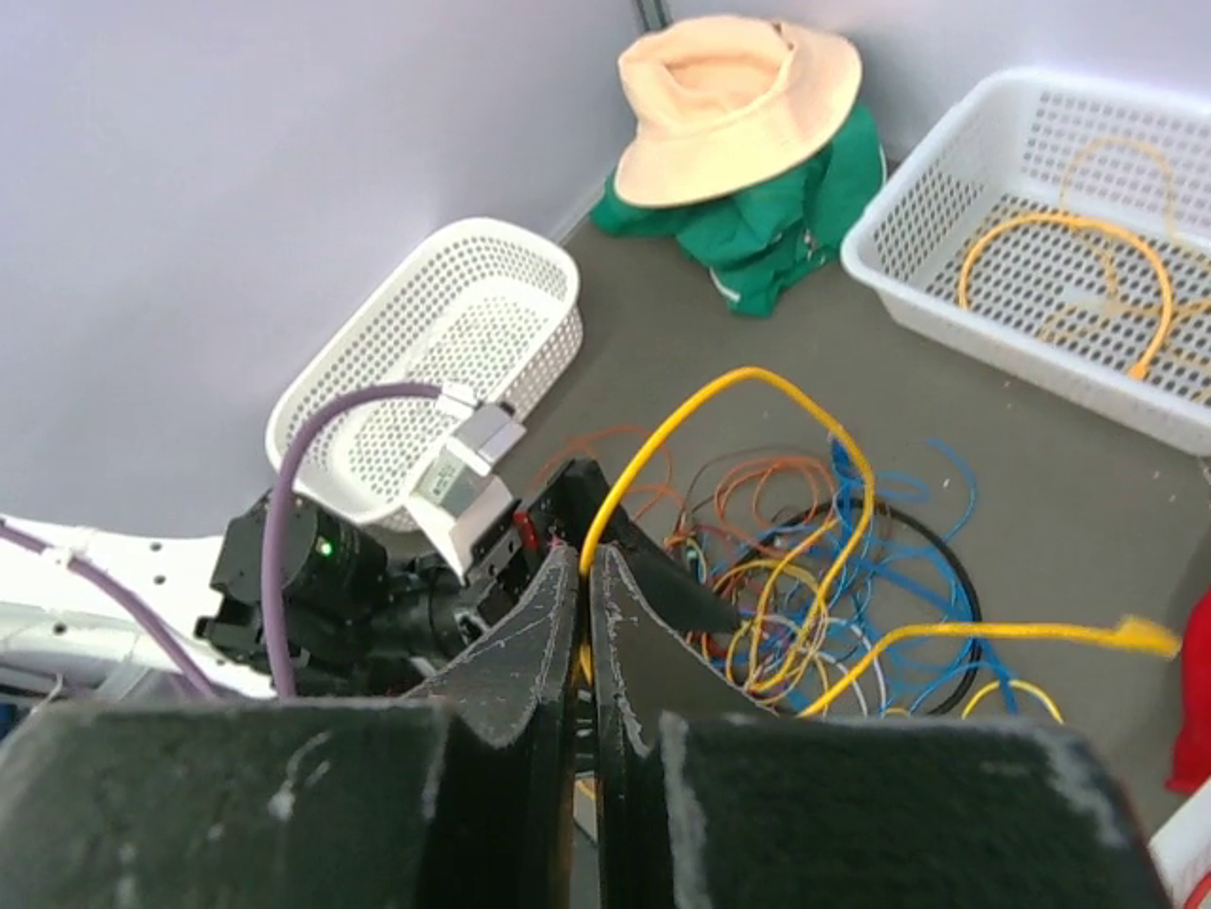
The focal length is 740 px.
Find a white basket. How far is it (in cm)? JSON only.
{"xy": [994, 161], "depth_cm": 69.8}
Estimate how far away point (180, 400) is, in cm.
74.5
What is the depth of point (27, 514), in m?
0.693
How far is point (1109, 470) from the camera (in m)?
0.573
